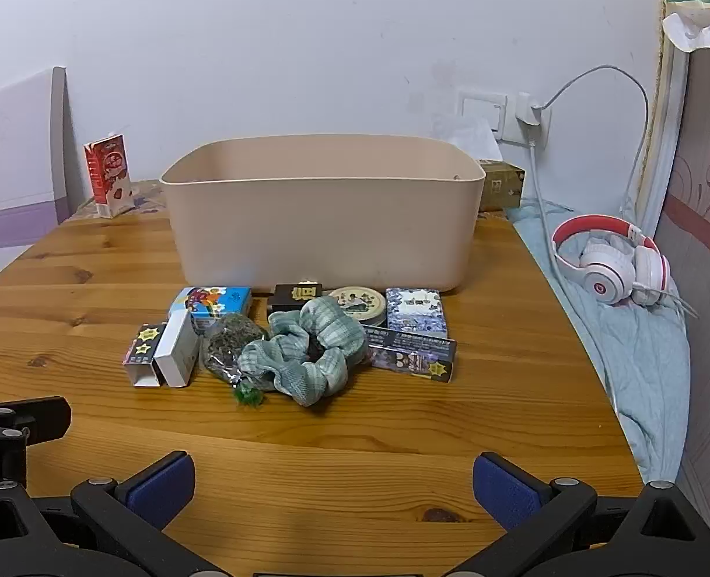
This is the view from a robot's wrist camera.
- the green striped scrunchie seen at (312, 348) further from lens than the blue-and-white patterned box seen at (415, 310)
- nope
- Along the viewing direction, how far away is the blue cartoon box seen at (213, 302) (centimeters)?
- 35.7 cm
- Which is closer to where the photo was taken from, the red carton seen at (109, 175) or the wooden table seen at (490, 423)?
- the wooden table
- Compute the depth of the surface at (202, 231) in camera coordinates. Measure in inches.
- 14.2 in
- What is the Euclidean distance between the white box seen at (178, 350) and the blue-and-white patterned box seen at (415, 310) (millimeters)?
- 188 mm
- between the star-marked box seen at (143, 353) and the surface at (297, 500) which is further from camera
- the star-marked box seen at (143, 353)
